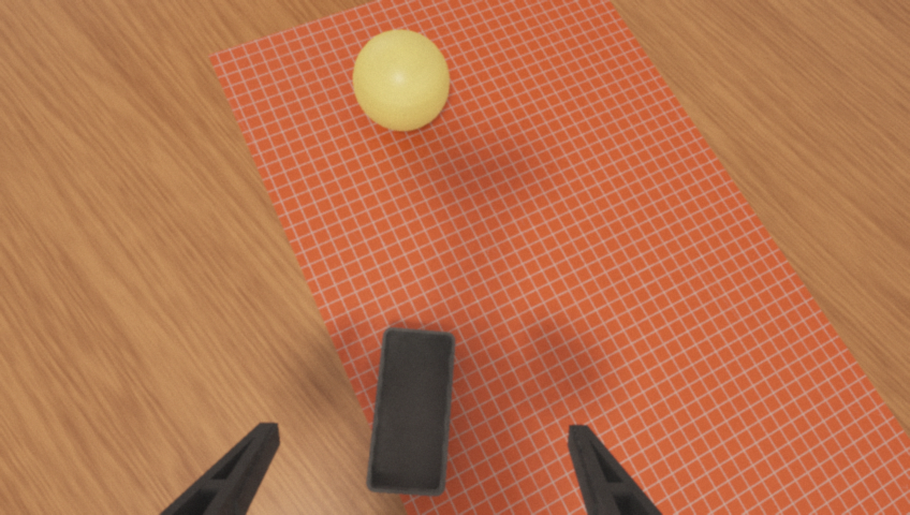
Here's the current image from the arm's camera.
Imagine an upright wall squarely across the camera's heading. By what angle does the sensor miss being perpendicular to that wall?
18°
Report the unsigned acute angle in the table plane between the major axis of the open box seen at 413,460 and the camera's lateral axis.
86°
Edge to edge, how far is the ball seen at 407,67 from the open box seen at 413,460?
12 cm
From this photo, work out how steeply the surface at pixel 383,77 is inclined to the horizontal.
37°
